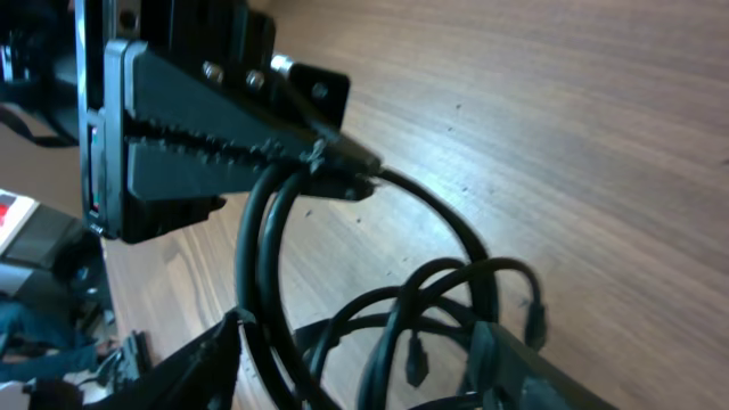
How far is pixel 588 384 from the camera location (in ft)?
0.84

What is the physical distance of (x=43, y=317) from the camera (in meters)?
1.83

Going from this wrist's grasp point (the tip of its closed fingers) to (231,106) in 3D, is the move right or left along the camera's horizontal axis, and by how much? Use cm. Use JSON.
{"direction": "left", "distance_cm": 3.9}

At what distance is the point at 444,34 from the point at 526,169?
0.768 feet

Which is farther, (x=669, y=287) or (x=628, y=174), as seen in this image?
(x=628, y=174)

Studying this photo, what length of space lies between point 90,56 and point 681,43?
42.2cm

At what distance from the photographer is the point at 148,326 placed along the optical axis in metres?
0.58

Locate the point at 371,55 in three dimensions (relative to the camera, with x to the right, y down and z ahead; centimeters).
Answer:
(1.6, -21.9, 54.3)

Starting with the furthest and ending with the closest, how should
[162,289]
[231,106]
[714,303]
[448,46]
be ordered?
1. [162,289]
2. [448,46]
3. [714,303]
4. [231,106]

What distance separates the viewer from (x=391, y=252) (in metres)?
0.39

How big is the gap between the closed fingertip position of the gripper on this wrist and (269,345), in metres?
0.03

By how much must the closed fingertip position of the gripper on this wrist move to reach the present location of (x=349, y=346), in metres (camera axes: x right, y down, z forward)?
(-0.012, 0.109, 0.276)

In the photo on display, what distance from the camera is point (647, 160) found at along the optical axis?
0.29 metres

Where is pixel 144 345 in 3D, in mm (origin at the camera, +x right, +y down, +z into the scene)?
(-328, 214, 554)

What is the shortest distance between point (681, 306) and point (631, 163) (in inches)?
4.53

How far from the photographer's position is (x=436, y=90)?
1.462ft

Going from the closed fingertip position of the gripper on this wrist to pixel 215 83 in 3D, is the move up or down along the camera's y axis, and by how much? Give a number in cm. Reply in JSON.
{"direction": "up", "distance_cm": 7.2}

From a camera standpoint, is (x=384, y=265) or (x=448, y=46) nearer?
(x=384, y=265)

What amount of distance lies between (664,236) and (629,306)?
59 millimetres

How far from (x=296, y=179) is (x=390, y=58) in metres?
0.45

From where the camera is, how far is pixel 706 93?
0.29 m

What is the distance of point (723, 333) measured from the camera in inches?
9.13

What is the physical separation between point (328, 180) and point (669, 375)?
0.884ft

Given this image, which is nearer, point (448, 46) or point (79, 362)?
point (448, 46)

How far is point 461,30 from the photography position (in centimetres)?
46.5

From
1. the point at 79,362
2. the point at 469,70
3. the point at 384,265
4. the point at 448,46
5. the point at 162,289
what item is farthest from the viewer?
the point at 79,362

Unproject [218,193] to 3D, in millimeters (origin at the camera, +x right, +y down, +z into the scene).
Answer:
(-47, -4, 122)
